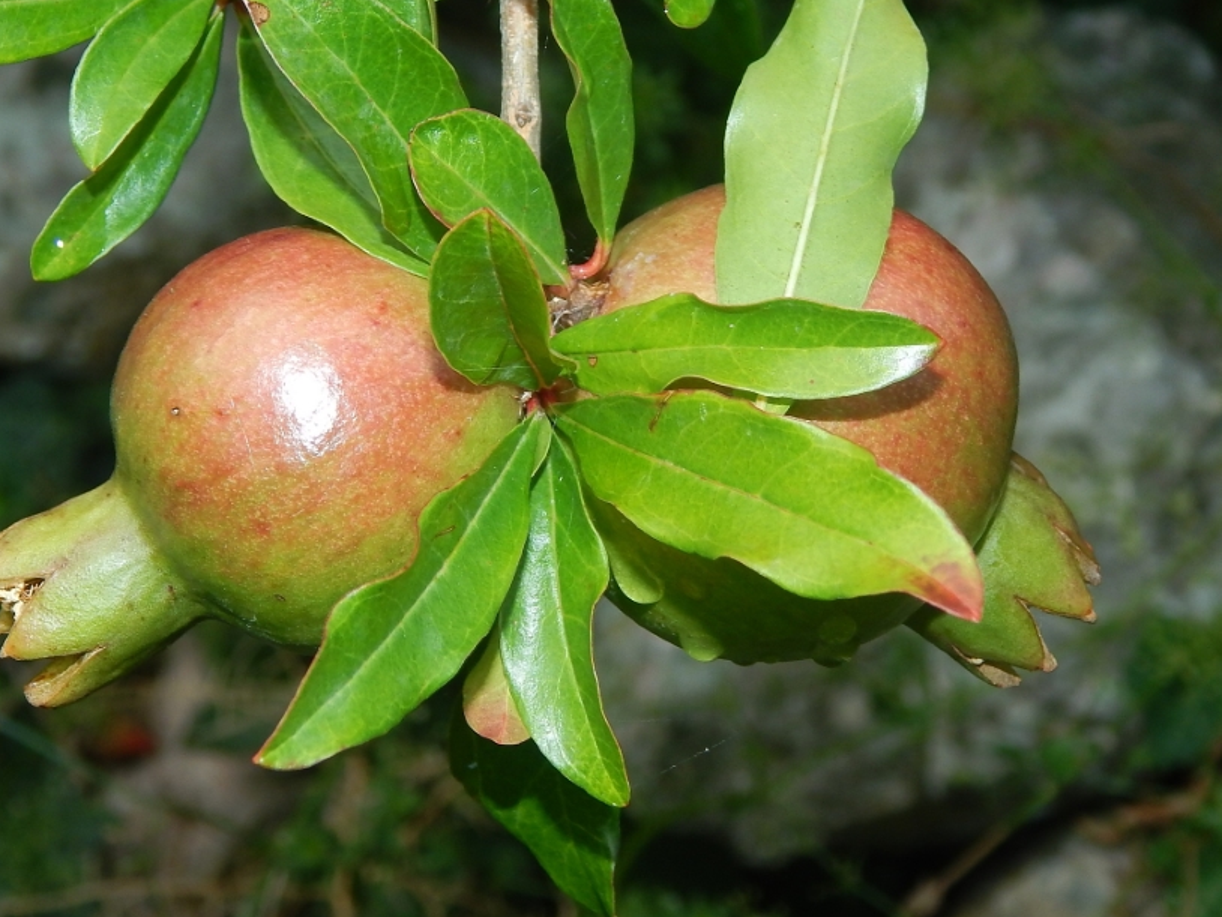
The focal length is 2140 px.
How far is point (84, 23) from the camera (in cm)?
36.4
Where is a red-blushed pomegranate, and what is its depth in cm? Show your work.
Location: (242, 463)
Opposite edges: (12, 656), (427, 305)
Apparent size = √((427 − 12)² + (656 − 305)²) = 544 px
Physical size ≈ 8.5 cm
Distance = focal length × physical size ÷ apparent size = 2140 × 8.5 ÷ 544 = 33.4 cm
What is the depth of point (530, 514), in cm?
33.1
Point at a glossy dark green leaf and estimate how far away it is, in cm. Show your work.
Location: (770, 499)
Opposite edges: (560, 417), (978, 577)
Apparent size = √((978 − 560)² + (577 − 417)²) = 448 px
Physical size ≈ 6.4 cm
Distance = focal length × physical size ÷ apparent size = 2140 × 6.4 ÷ 448 = 30.6 cm
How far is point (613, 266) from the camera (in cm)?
35.7
